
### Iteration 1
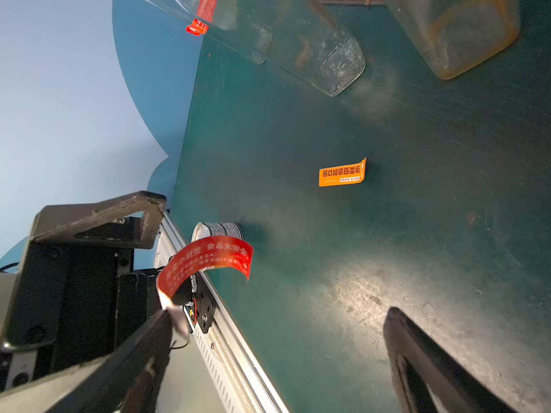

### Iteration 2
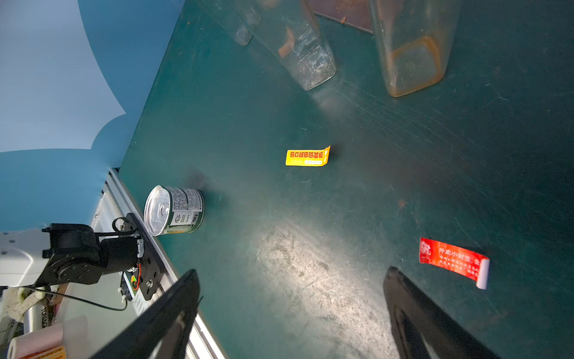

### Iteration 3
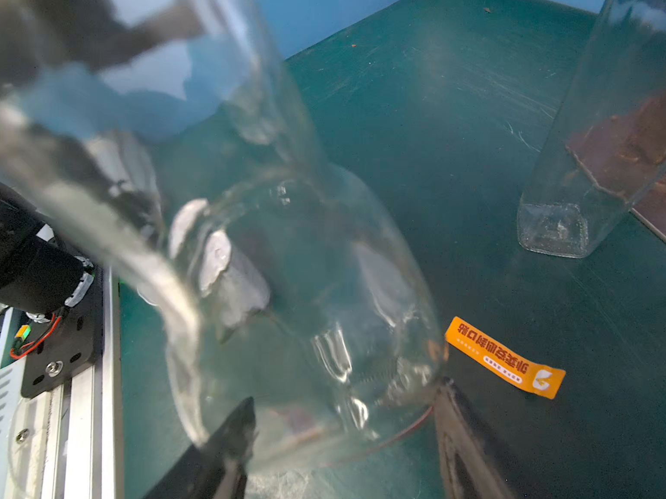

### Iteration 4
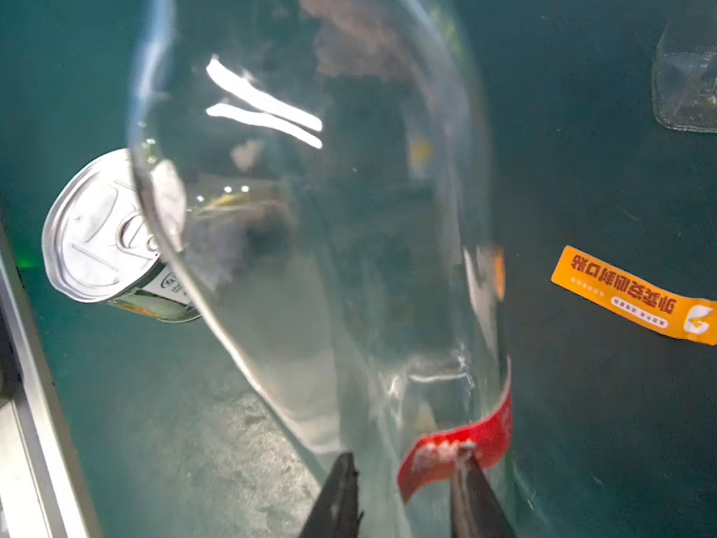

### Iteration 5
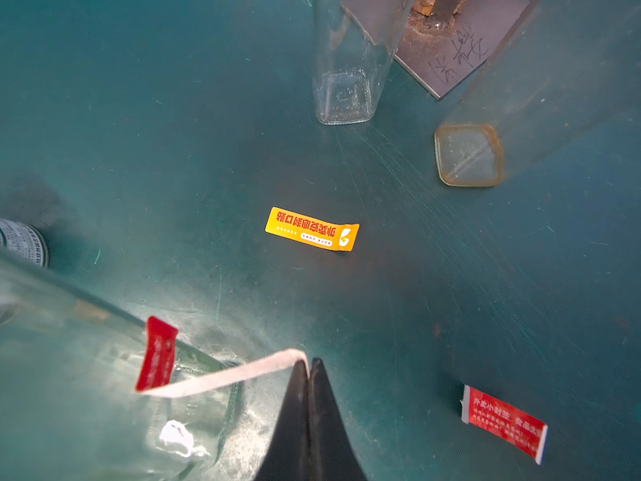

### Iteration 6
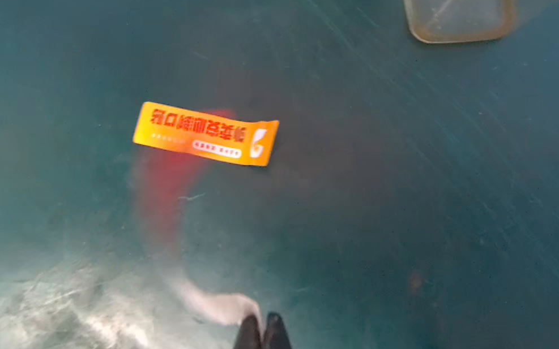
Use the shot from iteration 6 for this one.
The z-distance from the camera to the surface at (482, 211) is 19.5 centimeters.
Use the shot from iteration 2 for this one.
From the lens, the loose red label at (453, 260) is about 18.0 centimeters away.
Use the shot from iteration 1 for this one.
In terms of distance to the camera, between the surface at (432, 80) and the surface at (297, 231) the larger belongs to the surface at (297, 231).
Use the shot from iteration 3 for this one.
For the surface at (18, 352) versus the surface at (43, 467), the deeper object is the surface at (18, 352).
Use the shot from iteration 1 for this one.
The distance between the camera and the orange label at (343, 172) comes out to 26.8 centimeters.
